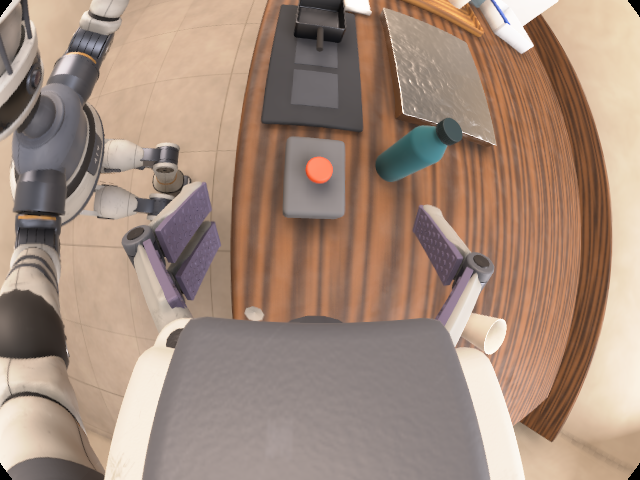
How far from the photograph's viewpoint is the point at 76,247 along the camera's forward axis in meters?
0.87

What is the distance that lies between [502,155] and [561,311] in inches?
28.79

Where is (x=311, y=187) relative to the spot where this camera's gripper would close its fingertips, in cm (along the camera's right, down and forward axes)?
(-0.9, -6.0, 19.4)

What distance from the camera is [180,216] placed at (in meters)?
0.09

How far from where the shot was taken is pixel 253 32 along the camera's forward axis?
1.05 meters

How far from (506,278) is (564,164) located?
704mm

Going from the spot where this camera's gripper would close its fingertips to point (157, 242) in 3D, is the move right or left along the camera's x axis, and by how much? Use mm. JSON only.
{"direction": "left", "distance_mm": 68}

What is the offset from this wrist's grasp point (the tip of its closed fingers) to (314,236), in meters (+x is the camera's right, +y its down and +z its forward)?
(-0.006, 0.009, 0.246)

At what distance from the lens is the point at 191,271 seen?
0.344ft

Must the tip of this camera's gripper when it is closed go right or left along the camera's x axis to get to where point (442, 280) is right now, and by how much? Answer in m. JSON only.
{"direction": "right", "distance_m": 0.061}

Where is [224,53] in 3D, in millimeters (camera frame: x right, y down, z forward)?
(-579, -1131, 1027)

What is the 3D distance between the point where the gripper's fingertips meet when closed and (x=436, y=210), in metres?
0.07

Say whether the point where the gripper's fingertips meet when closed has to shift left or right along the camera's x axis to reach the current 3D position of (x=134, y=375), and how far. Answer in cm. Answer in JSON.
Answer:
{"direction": "left", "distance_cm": 3.5}

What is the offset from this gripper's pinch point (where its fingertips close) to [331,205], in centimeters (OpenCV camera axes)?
(1.9, -3.5, 19.9)

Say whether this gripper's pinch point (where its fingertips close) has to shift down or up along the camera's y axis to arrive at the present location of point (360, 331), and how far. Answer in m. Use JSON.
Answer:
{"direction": "down", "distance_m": 0.024}

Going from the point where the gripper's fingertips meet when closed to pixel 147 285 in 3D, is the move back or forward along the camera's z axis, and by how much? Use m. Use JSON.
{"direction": "back", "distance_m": 0.072}

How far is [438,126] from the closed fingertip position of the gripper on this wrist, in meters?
0.21

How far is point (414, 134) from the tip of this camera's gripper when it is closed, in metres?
0.22

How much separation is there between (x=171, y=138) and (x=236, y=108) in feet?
1.26

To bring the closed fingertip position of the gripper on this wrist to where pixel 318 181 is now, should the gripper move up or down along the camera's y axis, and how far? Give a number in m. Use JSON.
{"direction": "up", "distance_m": 0.062}
